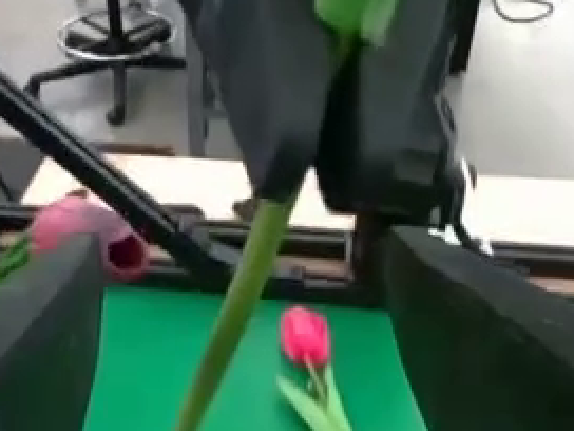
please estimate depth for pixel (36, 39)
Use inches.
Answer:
The z-distance from the camera to pixel (36, 39) is 107.3 inches.
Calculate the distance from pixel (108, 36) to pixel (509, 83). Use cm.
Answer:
The actual distance between pixel (108, 36) and pixel (509, 83) is close to 146.9 centimeters.
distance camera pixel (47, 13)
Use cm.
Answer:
Pixel (47, 13) sits 291.4 centimeters from the camera.
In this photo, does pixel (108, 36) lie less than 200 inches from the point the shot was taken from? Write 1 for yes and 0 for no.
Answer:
1
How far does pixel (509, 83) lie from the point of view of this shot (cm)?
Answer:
Seen from the camera, pixel (509, 83) lies at a depth of 256.3 centimeters.
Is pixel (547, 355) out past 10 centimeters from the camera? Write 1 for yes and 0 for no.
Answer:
0
